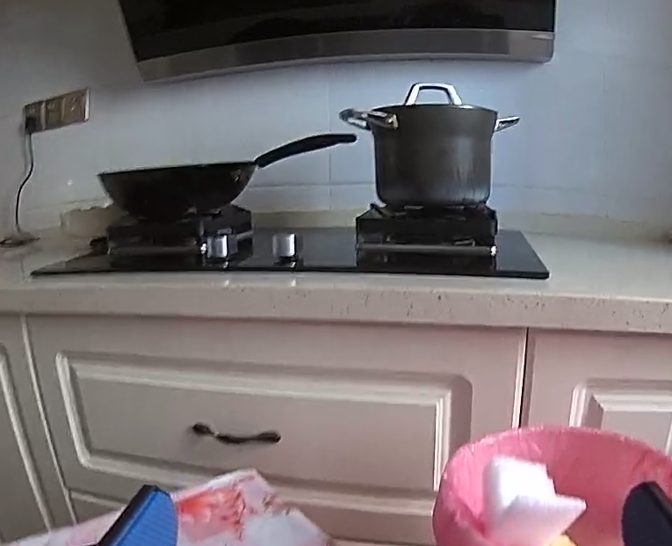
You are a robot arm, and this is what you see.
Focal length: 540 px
How far does the camera sit from the point at (412, 62)? Report lengths in centimeters. roughly 108.2 cm
From this vantage point, how far off is the point at (393, 456)? Report lengths in centimeters. roughly 64.5 cm
i need the depth for the point at (349, 58)
Report lengths in centimeters. roughly 105.5 cm
What's the z-distance of the point at (0, 34) from the camera? Report lengths in centimeters. roughly 135.3 cm
